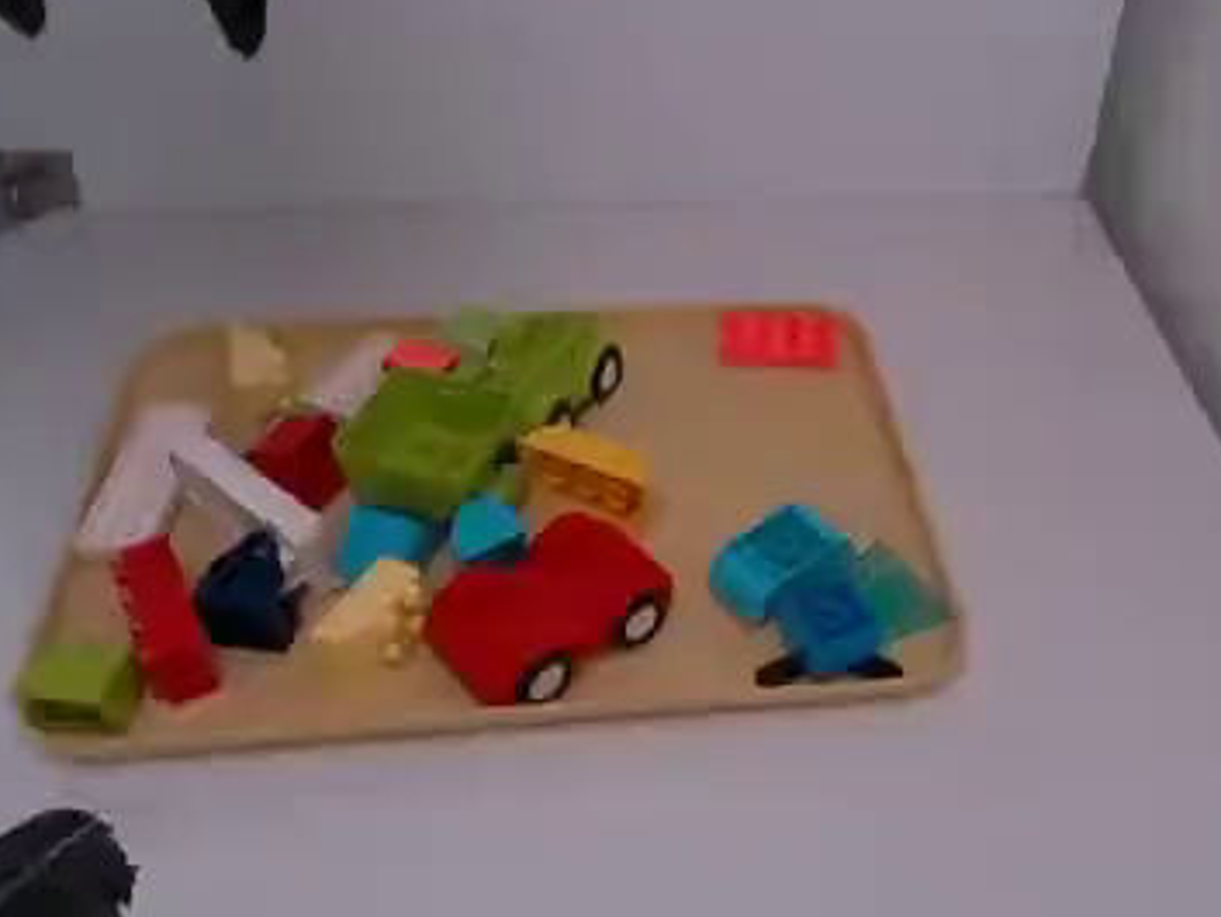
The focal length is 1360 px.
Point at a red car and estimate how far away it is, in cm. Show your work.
Position in the image: (548, 610)
Endpoints: (455, 671), (639, 548)
Apparent size = sqrt((639 - 455)^2 + (671 - 548)^2) = 221 px
True size ≈ 9.0 cm
Distance from the camera = focal length * true size / apparent size = 1360 * 9.0 / 221 = 55.4 cm
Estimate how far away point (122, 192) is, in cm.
81.0
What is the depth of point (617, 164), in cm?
83.9
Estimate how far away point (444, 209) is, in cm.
83.6
